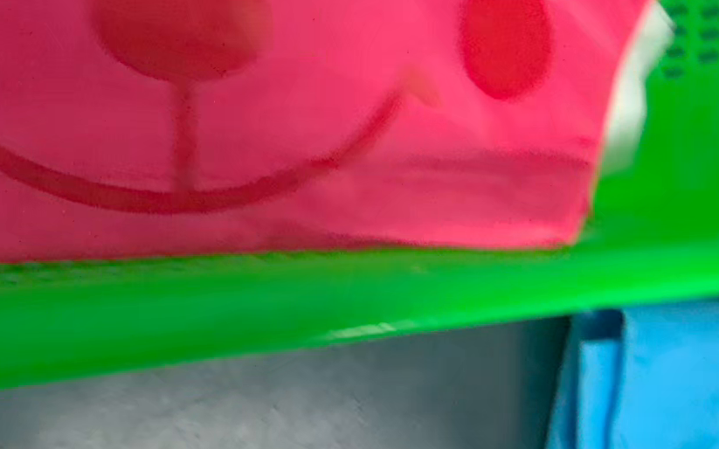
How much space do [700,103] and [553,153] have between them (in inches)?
3.19

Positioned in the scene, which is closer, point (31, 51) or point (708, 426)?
point (31, 51)

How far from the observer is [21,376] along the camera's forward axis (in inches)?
4.10

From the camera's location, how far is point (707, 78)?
0.746 ft

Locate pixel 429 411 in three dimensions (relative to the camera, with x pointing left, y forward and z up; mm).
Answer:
(-29, 254, -75)

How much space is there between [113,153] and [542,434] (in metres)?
0.229

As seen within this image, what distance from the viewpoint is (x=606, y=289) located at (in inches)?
6.52

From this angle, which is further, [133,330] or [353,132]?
[353,132]

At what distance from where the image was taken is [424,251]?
0.508 ft

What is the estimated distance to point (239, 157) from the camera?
14.2cm

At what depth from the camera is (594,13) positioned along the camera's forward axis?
7.43 inches

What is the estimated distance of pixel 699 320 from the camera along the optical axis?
280 mm

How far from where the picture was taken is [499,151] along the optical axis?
0.174 m

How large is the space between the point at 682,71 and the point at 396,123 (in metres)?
0.134

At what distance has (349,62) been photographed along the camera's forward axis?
0.502 feet

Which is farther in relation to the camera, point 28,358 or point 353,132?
point 353,132

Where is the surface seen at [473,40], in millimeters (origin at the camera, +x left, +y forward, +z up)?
(-30, 169, 47)

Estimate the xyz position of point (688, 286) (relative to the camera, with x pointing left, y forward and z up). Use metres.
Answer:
(-0.092, 0.179, -0.017)

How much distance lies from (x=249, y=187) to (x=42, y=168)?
0.048 m

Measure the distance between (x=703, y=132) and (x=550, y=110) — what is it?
0.078 metres

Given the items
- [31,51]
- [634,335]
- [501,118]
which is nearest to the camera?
[31,51]

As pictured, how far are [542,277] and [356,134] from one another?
0.193 ft

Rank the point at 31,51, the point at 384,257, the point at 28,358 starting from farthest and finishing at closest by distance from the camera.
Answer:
the point at 384,257
the point at 31,51
the point at 28,358
